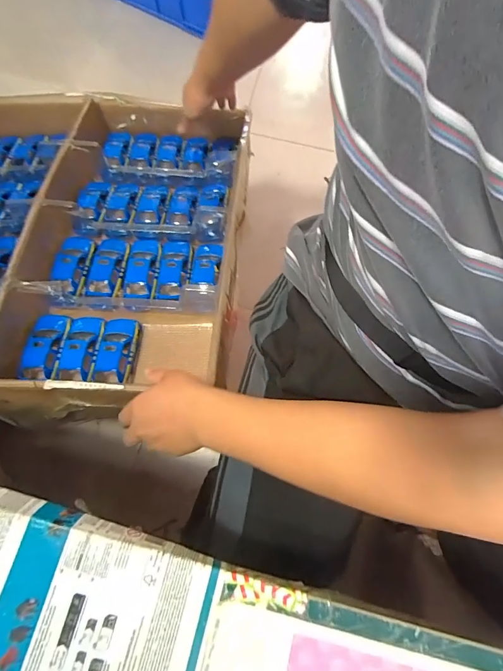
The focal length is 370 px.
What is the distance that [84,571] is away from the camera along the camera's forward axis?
0.272m

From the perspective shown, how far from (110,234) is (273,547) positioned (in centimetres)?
56.5

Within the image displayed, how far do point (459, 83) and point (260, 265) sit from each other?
0.832m

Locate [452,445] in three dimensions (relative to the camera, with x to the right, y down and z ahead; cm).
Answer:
(13.8, 7.5, 25.3)

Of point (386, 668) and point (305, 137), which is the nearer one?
point (386, 668)

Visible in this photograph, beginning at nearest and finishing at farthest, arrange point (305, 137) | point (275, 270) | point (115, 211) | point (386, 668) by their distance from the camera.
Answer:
point (386, 668)
point (115, 211)
point (275, 270)
point (305, 137)

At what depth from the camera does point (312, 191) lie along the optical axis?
1.153 m

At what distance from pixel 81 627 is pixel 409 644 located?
0.772ft

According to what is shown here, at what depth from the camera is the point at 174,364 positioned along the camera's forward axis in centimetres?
57.4

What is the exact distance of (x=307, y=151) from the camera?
1220mm

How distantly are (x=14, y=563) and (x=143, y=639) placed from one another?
11.2 cm

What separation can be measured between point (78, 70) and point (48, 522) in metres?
1.876

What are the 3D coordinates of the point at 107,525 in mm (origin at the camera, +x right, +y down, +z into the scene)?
(-114, 151, 291)

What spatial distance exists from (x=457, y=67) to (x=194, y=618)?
1.172 feet

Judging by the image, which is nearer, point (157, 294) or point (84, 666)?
point (84, 666)

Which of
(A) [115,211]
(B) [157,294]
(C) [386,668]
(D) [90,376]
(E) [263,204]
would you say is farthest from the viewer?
(E) [263,204]

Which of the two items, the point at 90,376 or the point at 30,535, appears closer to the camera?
the point at 30,535

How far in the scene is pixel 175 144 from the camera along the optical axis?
0.769m

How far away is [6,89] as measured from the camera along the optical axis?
1.529m

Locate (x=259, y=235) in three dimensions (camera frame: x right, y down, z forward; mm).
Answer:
(22, -276, 1021)

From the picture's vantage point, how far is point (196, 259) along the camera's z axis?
0.621 m

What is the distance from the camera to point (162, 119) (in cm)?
82.1

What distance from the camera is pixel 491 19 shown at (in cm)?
13.8
